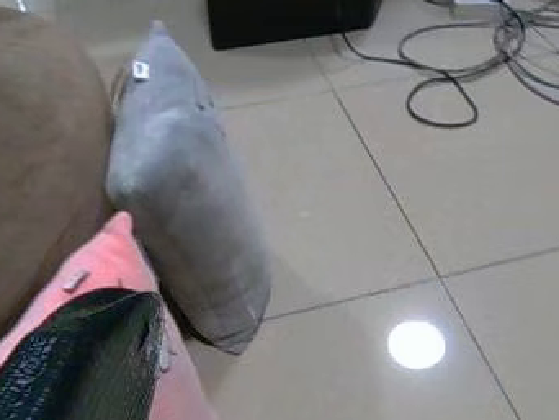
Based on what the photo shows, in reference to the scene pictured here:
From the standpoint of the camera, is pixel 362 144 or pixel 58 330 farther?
pixel 362 144

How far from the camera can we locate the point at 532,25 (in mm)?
1589

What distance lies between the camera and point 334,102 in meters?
1.39

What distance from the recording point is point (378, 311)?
0.99 metres

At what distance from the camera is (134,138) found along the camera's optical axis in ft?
2.38

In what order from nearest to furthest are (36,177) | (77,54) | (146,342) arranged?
(146,342) → (36,177) → (77,54)

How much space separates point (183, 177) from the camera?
726 millimetres

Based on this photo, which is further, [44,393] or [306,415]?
[306,415]

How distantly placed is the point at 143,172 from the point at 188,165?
0.203ft

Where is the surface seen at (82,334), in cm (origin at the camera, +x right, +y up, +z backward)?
(-2.2, -1.4, -7.6)

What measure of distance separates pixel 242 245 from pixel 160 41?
0.27 m

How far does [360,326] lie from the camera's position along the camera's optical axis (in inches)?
38.47

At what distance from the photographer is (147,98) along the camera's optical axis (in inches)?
29.97

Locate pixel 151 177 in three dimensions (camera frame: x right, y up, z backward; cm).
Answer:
(-13.0, 3.2, -69.2)

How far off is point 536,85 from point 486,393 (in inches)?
30.82

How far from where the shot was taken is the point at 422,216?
3.730 feet

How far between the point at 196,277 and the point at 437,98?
78.0 centimetres

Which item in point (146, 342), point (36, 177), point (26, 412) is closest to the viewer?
point (26, 412)

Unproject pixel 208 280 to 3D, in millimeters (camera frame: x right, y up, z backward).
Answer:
(-88, -88, -828)

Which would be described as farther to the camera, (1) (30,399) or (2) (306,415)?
(2) (306,415)

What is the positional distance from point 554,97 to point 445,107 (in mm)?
238

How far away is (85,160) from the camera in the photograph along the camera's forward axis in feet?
2.39

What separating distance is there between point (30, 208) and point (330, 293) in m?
0.50
